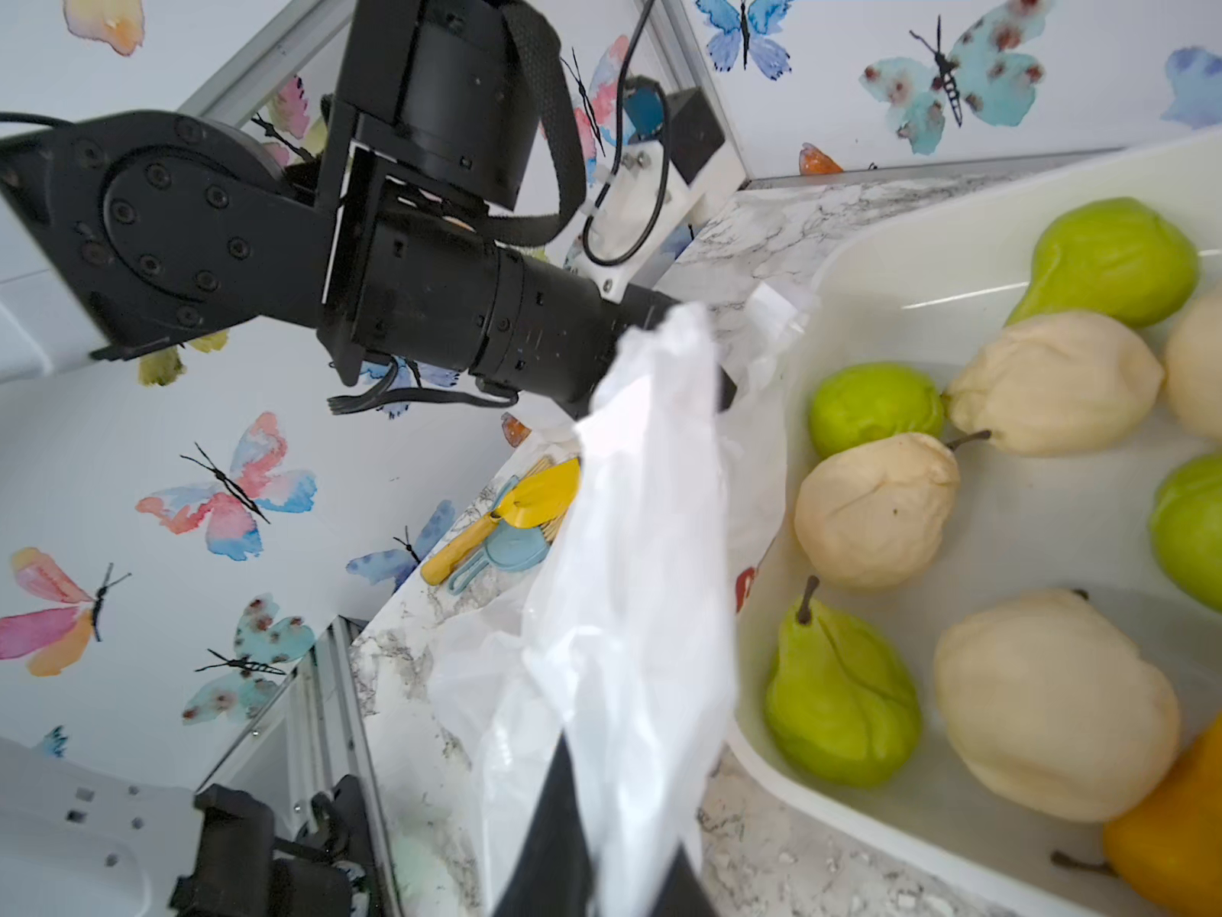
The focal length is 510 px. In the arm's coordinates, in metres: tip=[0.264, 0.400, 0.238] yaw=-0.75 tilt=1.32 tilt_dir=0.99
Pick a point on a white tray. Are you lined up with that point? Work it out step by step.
White tray: pixel (957, 270)
Spot straight below the gripper: (862, 911)
Gap right in the picture: about 0.184 m
Gap up in the picture: about 0.312 m
Picture right, in the arm's axes = (cos(yaw), sin(yaw)) = (cos(-0.75), sin(-0.75)) = (0.732, -0.682)
Picture up, in the arm's axes = (-sin(yaw), cos(yaw)) = (0.682, 0.732)
Move = gap right * picture right + gap up * picture up = 0.184 * (0.732, -0.682) + 0.312 * (0.682, 0.732) = (0.347, 0.103) m
New position = tip + move = (0.264, 0.400) + (0.347, 0.103) = (0.611, 0.503) m
Distance to move = sqrt(0.347^2 + 0.103^2) = 0.362 m
Lined up (within 0.02 m)? 0.362 >= 0.02, so no
